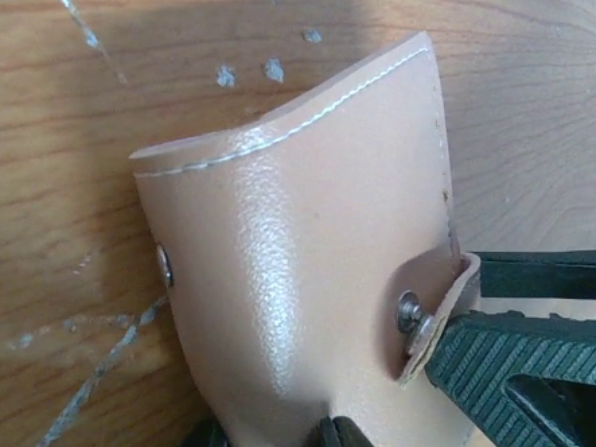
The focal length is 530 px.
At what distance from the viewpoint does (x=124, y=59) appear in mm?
78

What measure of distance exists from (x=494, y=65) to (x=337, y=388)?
12.4 cm

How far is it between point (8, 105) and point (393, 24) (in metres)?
0.092

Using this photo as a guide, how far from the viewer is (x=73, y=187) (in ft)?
0.239

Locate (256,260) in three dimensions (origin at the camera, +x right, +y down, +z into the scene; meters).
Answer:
(-0.006, 0.005, 0.074)

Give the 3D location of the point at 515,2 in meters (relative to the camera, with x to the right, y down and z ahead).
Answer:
(0.070, -0.071, 0.179)

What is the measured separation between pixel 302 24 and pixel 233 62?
0.80 inches

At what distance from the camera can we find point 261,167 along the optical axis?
0.072 metres

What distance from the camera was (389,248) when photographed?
3.98 inches

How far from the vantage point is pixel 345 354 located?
0.092 m

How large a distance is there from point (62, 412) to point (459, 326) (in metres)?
0.075

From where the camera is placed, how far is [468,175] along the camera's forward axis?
164mm

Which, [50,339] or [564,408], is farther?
[564,408]

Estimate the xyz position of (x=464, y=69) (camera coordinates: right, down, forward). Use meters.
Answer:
(0.048, -0.044, 0.157)

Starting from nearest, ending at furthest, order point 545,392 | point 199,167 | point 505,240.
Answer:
point 199,167 < point 545,392 < point 505,240

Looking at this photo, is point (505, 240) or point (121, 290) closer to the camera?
point (121, 290)

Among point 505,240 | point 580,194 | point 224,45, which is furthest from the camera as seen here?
point 580,194

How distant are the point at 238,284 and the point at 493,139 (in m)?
0.129

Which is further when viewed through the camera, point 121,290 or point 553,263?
point 553,263

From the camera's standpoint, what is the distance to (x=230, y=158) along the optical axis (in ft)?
0.227

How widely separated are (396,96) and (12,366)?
0.251 ft

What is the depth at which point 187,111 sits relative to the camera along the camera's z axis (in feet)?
0.284

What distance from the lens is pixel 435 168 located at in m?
0.113
